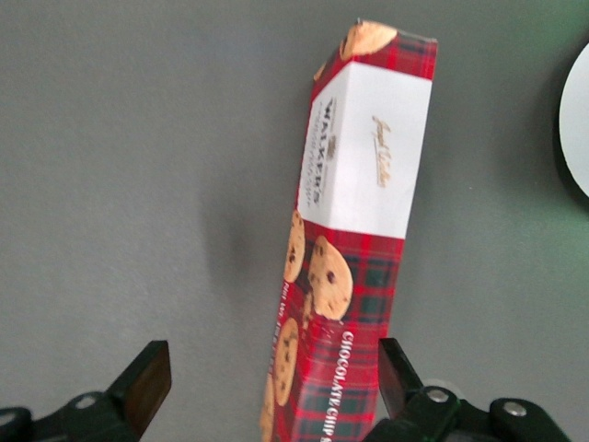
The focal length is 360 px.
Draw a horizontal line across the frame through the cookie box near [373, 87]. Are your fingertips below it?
yes

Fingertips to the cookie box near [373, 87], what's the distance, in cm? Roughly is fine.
12 cm

